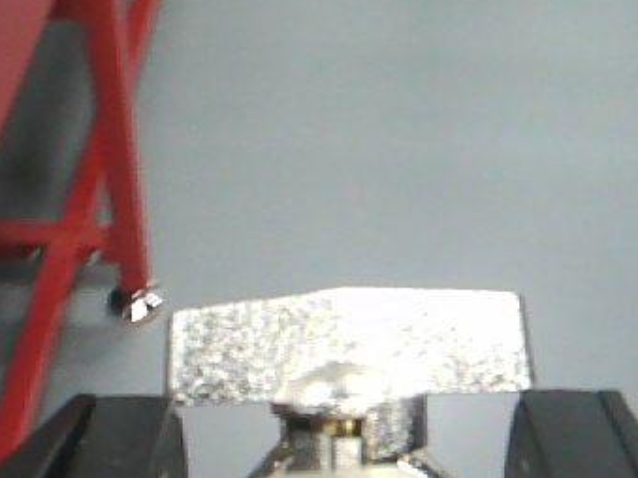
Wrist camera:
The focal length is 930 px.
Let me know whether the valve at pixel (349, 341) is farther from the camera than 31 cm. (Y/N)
N
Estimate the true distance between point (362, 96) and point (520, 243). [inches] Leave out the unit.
18.0
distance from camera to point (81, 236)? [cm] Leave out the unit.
141.2
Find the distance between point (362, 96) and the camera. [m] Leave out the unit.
1.799
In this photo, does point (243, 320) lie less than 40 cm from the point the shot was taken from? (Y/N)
Y
